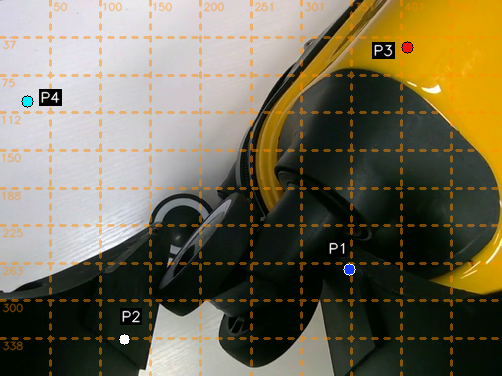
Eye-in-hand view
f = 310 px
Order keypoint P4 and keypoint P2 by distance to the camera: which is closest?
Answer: Keypoint P2
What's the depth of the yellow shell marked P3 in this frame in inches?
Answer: ~3.9 inches
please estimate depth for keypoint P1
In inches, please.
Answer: ~3.4 inches
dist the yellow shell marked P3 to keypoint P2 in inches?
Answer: ~5.0 inches
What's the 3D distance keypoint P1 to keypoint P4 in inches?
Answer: ~12.0 inches
